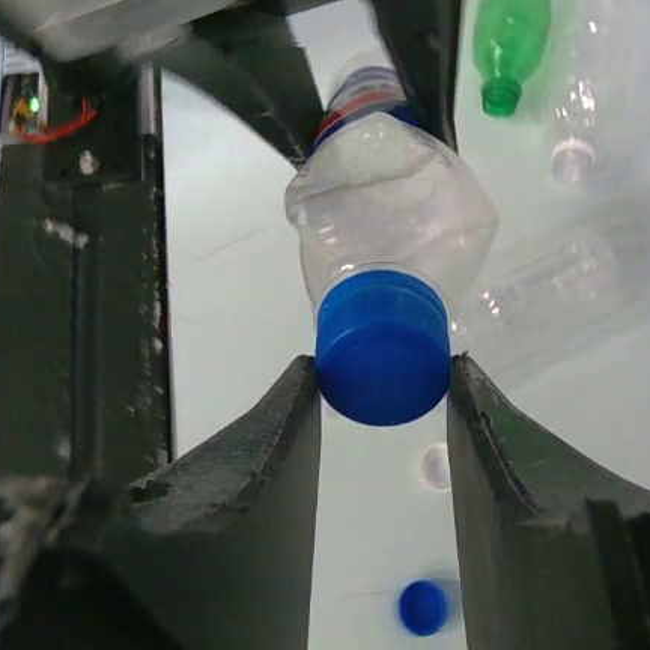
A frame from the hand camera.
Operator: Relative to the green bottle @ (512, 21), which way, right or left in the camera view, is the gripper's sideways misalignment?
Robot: left
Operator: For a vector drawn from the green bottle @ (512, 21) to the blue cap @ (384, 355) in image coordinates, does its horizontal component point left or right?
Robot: left
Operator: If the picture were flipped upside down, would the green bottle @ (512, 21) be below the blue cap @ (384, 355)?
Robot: yes
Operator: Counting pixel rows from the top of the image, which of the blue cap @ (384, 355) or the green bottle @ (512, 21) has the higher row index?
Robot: the blue cap
